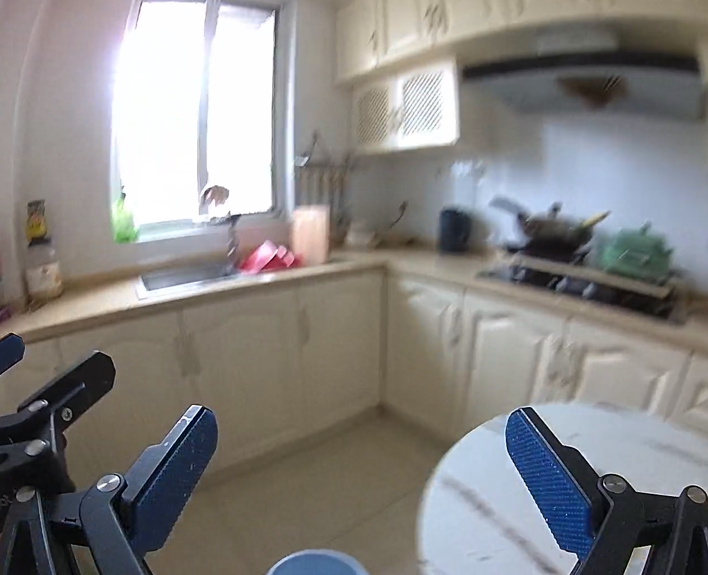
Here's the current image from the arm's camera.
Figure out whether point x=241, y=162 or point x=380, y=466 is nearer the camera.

That's point x=380, y=466.

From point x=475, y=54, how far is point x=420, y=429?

Best guess: 1.75 meters.

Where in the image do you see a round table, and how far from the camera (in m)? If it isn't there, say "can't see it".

x=475, y=537, 0.29 meters

